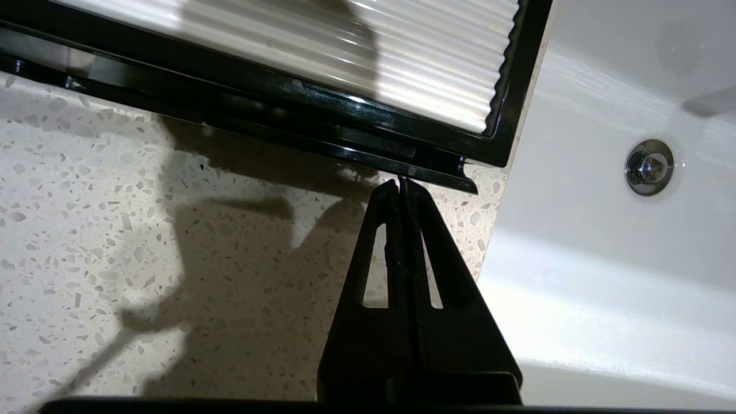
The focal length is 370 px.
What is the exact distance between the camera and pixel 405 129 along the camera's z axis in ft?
0.381

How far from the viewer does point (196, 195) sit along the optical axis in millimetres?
160

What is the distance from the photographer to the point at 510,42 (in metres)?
0.119

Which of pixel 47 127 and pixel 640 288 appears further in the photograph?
pixel 640 288

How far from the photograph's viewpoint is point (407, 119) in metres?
0.116

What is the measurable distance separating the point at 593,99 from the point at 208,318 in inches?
14.22

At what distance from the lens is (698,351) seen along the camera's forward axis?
40.6cm

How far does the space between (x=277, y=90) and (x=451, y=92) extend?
5.3 cm

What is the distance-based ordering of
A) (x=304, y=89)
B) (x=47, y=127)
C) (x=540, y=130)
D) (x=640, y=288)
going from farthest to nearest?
(x=640, y=288) > (x=540, y=130) > (x=47, y=127) > (x=304, y=89)

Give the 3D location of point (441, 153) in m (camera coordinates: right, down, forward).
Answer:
(0.026, -0.020, 0.132)

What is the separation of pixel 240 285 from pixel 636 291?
0.408m

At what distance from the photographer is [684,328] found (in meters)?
0.401

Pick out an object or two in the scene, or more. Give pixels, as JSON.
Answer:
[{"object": "box", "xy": [321, 123]}]

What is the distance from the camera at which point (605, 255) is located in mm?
379

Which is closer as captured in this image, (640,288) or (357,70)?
(357,70)

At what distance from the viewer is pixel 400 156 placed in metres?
0.131

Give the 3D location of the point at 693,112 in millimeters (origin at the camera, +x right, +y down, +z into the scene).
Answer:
(318, -95, 361)
